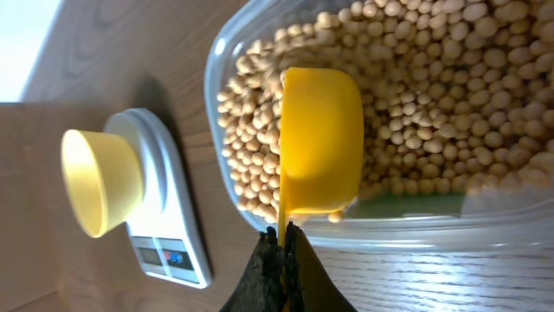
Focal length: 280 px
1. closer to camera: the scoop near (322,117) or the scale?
scoop
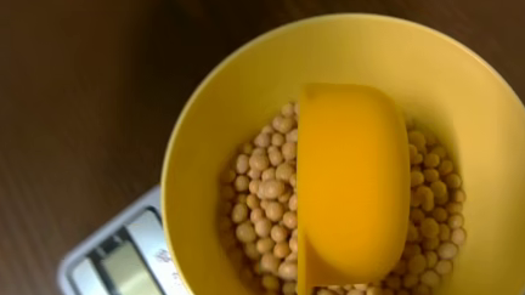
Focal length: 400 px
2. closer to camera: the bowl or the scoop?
scoop
